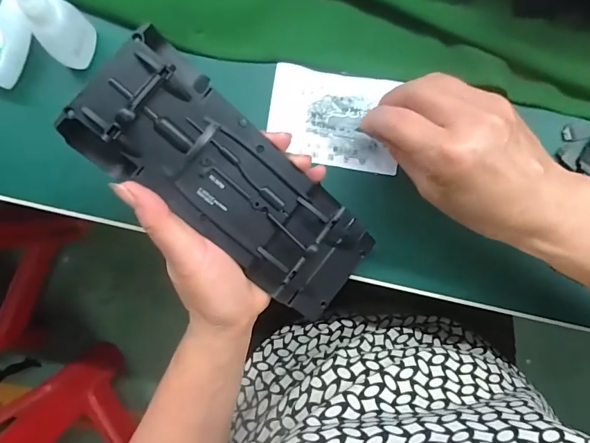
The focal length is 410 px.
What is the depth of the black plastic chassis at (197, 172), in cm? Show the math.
Opposite edges: (98, 71), (338, 291)
Real size: about 19.7 cm
Size in the image = sqrt((338 - 98)^2 + (291 - 71)^2) = 326 px
Distance from the camera = focal length * real size / size in the image = 410 * 19.7 / 326 = 24.8 cm
